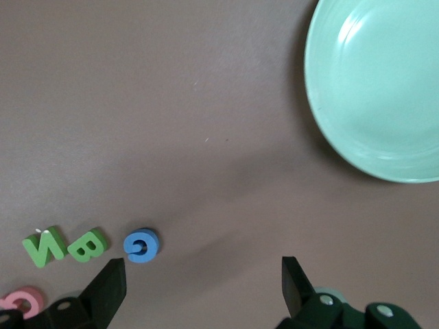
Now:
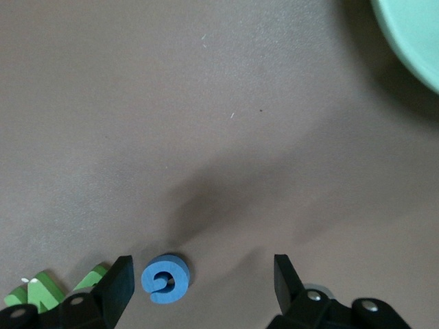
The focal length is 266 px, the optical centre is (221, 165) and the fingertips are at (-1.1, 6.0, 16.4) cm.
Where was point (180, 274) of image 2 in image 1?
[152, 243]
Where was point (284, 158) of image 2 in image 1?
[238, 175]
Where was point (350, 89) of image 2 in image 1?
[290, 135]
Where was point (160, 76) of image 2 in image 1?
[161, 104]
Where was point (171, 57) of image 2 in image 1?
[170, 92]
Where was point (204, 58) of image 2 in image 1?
[194, 97]
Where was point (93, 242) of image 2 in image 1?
[93, 211]
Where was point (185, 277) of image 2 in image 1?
[155, 246]
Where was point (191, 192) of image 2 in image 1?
[170, 187]
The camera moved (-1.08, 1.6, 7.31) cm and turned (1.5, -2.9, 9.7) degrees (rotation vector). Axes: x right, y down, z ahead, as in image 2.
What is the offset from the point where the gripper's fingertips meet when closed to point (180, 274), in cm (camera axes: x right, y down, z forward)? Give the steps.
In image 1: (152, 243)
Lens distortion: small
Corrected for the turn = (152, 243) rotated by (-1.5, 2.9, -9.7) degrees = (180, 259)
Disparity in y = 259 - 274 = -15 px
Pixels from centre = 259 - 165 = 94 px
Depth = (focal length * move down - pixels from centre * move ahead) / disparity = (266 * 1.6 - 94 * 7.31) / (-15) = (425.6 - 687.14) / (-15) = -261.54 / (-15) = 17.4 cm
Right of the camera = (x - centre x) * depth / focal length = (180 - 221) * 17.4 / 266 = -2.7 cm
Down from the camera = (y - centre y) * depth / focal length = (274 - 165) * 17.4 / 266 = 7.1 cm
From the fingertips = (right, down, depth) - fingertips = (-2.7, 7.1, 17.4) - (-1.1, 6.0, 16.4) = (-1.6, 1.1, 1.0) cm
Between the fingers? maybe
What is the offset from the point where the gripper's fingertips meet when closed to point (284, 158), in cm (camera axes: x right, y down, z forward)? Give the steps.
In image 1: (238, 175)
Lens distortion: small
Corrected for the turn = (238, 175) rotated by (-1.5, 2.9, -9.7) degrees = (254, 178)
Disparity in x = 254 - 284 = -30 px
Pixels from centre = 254 - 221 = 33 px
Depth = (focal length * move right - pixels from centre * move ahead) / disparity = (266 * (-1.08) - 33 * 7.31) / (-30) = (-287.28 - 241.23) / (-30) = -528.51 / (-30) = 17.6 cm
Right of the camera = (x - centre x) * depth / focal length = (284 - 221) * 17.6 / 266 = 4.2 cm
Down from the camera = (y - centre y) * depth / focal length = (158 - 165) * 17.6 / 266 = -0.5 cm
From the fingertips = (right, down, depth) - fingertips = (4.2, -0.5, 17.6) - (-1.1, 6.0, 16.4) = (5.3, -6.5, 1.2) cm
Between the fingers? no
